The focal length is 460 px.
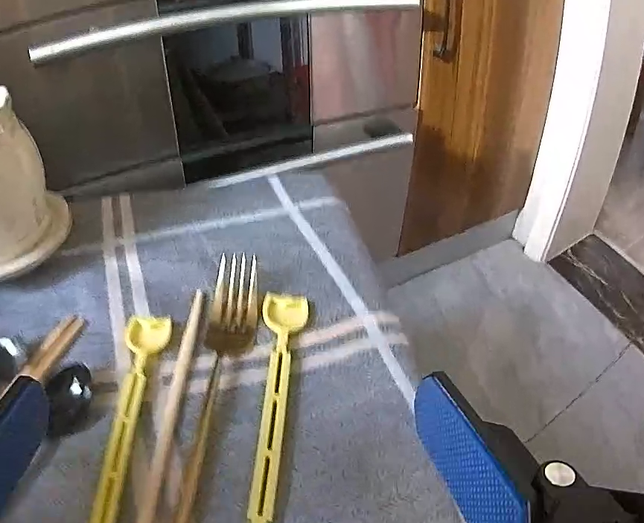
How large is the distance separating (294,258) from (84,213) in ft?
0.563

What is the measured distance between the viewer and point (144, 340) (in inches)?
9.21

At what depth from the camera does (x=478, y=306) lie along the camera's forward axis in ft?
3.253

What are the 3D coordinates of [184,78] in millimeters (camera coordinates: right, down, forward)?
(-159, -223, 504)

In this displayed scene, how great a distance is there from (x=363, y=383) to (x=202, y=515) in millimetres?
100

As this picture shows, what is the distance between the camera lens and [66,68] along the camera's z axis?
0.417 m

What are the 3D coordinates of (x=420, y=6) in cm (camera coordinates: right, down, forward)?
(16.5, -37.7, 60.5)

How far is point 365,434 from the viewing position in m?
0.203

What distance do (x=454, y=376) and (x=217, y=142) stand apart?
614mm

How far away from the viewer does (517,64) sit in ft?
2.611

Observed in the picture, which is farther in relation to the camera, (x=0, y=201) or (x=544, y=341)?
(x=544, y=341)

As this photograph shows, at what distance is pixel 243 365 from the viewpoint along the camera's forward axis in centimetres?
23.0

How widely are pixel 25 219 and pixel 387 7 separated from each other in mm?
507

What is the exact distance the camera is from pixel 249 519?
6.40 inches

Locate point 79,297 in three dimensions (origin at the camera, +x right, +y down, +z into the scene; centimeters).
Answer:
(-15.1, 2.4, 25.8)

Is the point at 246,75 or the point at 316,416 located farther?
the point at 246,75

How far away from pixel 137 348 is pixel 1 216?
117mm

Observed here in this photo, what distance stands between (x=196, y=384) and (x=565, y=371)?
0.879 metres

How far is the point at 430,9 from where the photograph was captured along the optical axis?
2.043 feet

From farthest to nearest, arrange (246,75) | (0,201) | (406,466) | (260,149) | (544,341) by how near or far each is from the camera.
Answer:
1. (544,341)
2. (260,149)
3. (246,75)
4. (0,201)
5. (406,466)

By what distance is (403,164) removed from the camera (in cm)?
77.3

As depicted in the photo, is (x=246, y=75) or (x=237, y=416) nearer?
(x=237, y=416)

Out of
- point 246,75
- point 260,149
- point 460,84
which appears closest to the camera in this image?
point 246,75
